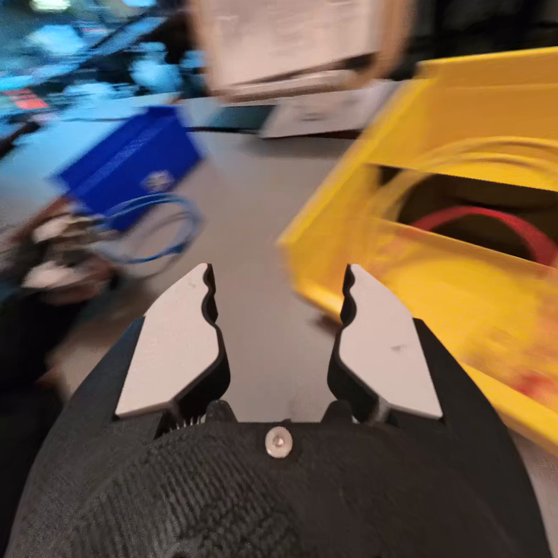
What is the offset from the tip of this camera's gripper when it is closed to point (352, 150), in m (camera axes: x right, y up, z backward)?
(0.123, 0.206, -0.244)

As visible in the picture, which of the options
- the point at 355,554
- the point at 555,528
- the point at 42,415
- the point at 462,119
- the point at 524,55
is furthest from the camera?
the point at 42,415

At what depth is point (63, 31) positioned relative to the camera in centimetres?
380.1

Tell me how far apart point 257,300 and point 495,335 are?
23.4 cm

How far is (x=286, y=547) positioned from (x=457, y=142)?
401 mm

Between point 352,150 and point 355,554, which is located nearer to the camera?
point 355,554

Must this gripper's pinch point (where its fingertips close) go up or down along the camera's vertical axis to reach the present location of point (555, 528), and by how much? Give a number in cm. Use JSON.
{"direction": "down", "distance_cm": 15.8}

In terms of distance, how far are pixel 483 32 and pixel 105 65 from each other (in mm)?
4001

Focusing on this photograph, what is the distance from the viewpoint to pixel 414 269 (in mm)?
249

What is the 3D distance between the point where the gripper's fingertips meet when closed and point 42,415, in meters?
0.42

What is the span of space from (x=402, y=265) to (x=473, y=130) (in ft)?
0.61

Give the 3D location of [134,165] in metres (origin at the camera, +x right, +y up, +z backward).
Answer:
(-0.284, 0.224, -0.462)

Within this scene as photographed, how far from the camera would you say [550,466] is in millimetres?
153

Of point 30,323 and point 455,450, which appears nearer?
point 455,450

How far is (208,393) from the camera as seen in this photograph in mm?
70

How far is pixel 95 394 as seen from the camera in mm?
63

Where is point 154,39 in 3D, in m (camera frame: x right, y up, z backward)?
(-1.373, 2.639, -2.581)

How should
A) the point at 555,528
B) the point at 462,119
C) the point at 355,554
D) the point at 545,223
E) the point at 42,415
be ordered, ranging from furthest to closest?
the point at 42,415 > the point at 462,119 > the point at 545,223 > the point at 555,528 > the point at 355,554

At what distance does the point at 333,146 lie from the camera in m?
0.41

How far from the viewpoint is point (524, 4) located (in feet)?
3.62

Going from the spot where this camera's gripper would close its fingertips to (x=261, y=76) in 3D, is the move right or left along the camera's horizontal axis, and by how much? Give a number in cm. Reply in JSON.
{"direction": "left", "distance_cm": 2.8}

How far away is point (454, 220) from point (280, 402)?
0.25m

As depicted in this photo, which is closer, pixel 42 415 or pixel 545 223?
pixel 545 223

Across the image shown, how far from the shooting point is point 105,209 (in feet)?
1.50

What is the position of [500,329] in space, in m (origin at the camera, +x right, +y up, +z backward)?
(0.187, -0.042, -0.198)

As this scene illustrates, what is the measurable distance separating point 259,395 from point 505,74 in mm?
398

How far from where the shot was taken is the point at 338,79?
31.6cm
